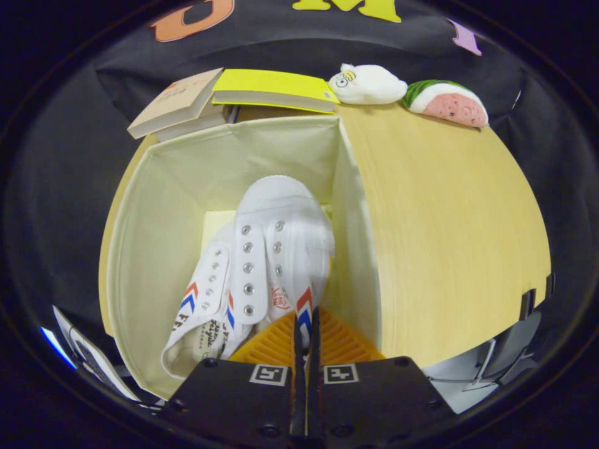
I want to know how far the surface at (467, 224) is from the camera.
18.4 cm, roughly.

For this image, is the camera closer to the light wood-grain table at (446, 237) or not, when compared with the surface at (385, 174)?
Yep.

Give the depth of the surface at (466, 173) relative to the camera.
21.1 cm from the camera.

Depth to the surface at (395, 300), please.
The depth is 16.5 cm.

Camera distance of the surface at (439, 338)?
Its depth is about 13.9 cm.

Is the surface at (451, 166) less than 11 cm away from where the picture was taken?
Nope.

